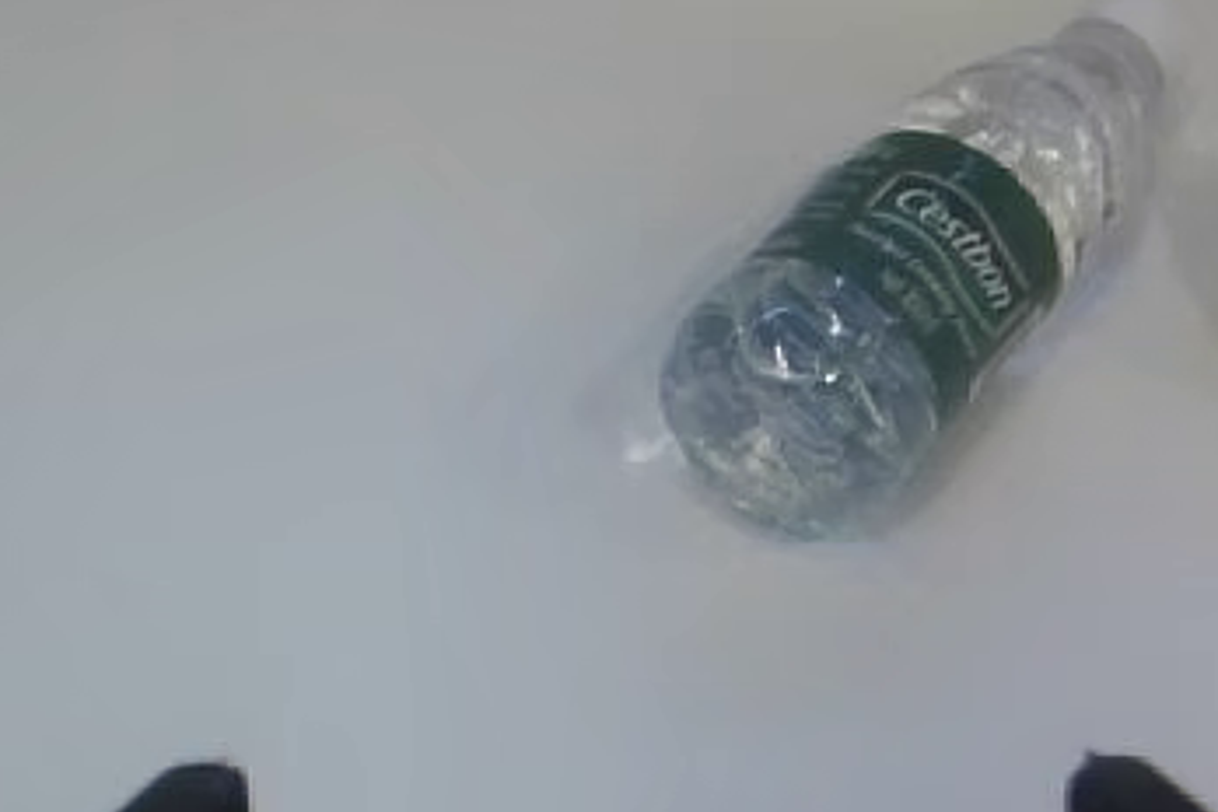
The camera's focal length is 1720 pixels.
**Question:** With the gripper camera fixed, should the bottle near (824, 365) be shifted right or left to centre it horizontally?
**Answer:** left

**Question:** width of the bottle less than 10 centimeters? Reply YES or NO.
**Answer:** YES

